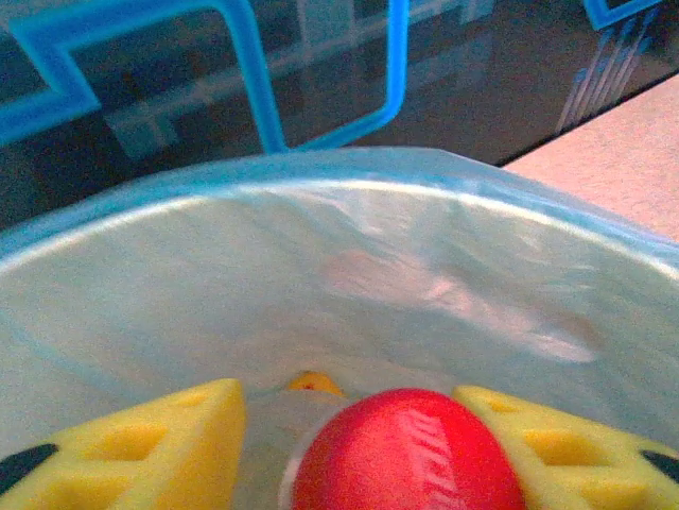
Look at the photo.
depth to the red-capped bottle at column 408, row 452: 5.9 centimeters
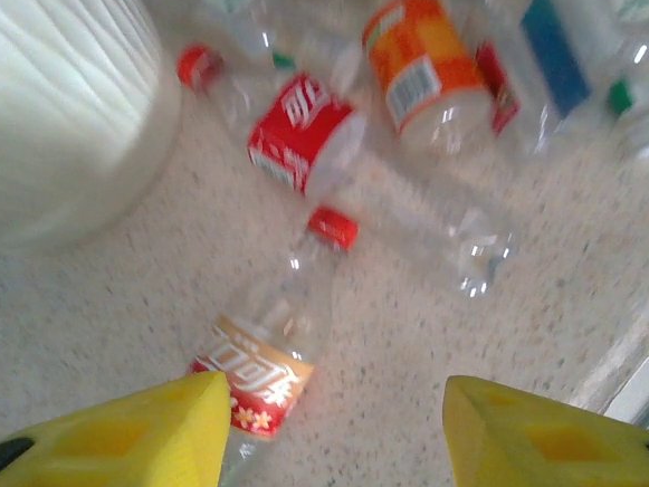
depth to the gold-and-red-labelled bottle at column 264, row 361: 22.1 centimeters
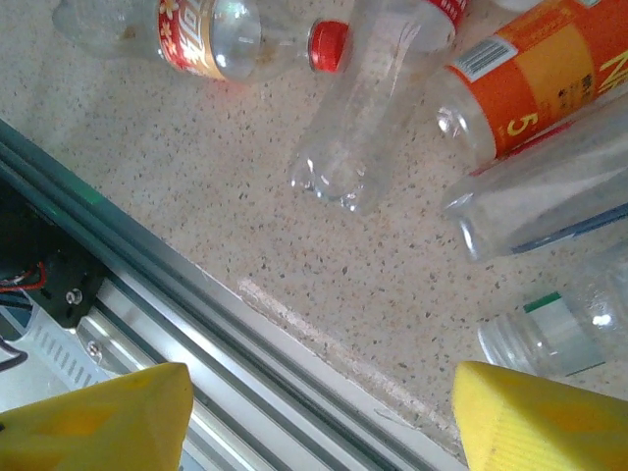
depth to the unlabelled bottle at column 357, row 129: 21.9 centimeters
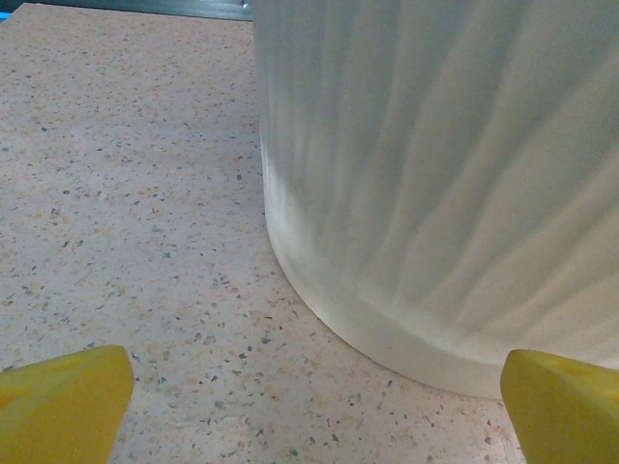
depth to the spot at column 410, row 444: 14.8 centimeters
